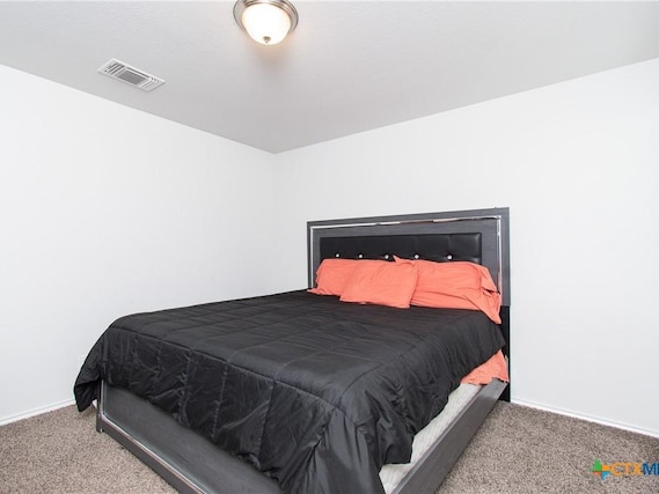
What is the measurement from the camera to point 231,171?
145 inches

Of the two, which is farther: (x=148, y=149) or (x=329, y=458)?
(x=148, y=149)

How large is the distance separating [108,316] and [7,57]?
1.87 meters

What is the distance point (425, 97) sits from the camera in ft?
8.84

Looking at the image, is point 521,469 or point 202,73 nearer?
point 521,469

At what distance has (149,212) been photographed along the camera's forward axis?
9.71ft

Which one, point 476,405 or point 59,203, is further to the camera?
point 59,203

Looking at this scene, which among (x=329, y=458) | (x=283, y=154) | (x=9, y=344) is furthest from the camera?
(x=283, y=154)

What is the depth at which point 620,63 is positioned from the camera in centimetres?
221

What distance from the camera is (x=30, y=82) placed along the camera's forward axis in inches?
89.5

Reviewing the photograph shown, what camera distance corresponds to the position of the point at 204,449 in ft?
4.79

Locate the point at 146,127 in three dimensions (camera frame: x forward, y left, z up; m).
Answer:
(2.93, 1.62, 1.06)

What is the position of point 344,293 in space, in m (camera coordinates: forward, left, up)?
(2.81, -0.12, -0.38)

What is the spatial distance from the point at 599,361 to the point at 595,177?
1231 millimetres

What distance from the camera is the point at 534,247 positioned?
2555 millimetres

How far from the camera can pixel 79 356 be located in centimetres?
249

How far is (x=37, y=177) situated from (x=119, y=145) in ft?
2.14

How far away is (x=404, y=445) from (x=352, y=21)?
199 cm

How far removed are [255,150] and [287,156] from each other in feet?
1.30

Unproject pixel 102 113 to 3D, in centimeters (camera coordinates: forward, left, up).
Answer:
(264, 182, 107)

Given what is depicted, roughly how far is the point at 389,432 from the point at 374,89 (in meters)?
2.31

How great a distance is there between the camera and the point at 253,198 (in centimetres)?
396

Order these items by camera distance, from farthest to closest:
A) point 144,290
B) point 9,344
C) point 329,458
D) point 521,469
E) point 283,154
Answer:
point 283,154
point 144,290
point 9,344
point 521,469
point 329,458
